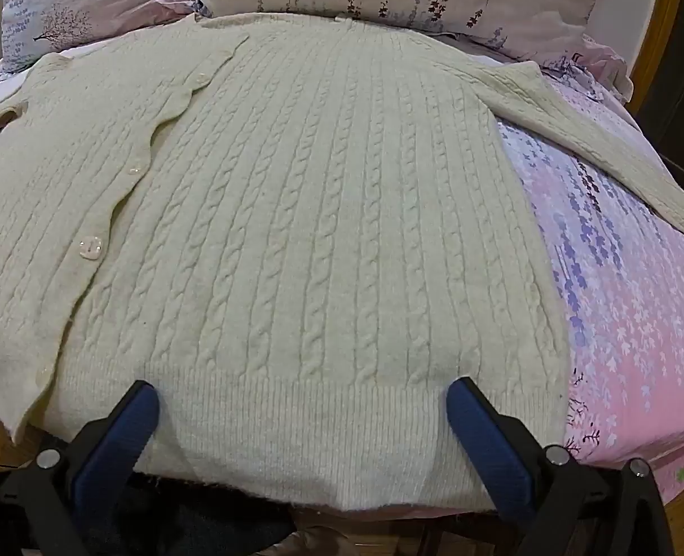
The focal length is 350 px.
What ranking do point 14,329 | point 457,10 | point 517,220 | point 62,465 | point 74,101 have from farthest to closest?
point 457,10, point 74,101, point 517,220, point 14,329, point 62,465

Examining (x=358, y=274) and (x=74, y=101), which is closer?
(x=358, y=274)

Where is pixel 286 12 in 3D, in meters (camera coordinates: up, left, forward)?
(0.342, 0.060, 0.344)

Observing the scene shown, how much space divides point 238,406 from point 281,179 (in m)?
0.117

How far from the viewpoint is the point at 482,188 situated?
0.635ft

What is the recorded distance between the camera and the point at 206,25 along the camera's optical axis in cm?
32.1

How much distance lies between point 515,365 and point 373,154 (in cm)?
13.7

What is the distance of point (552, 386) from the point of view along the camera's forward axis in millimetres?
128

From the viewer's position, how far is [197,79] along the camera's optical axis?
232mm

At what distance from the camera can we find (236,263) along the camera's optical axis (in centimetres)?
14.7

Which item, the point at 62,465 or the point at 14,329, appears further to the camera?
the point at 14,329

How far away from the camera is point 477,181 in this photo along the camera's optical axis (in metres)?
0.196

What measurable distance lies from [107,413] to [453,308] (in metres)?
0.148

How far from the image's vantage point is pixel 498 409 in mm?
122

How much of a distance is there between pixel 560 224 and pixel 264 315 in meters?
0.193

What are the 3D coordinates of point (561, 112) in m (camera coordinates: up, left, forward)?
(0.176, -0.240, 0.286)

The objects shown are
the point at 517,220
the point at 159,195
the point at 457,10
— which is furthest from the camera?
the point at 457,10

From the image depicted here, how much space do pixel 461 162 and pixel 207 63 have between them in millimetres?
232

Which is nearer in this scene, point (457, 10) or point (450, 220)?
point (450, 220)

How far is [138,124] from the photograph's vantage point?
196mm

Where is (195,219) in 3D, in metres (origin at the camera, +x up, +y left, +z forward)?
(0.029, 0.070, 0.156)

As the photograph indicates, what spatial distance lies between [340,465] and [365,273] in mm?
80

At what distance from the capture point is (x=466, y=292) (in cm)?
15.3
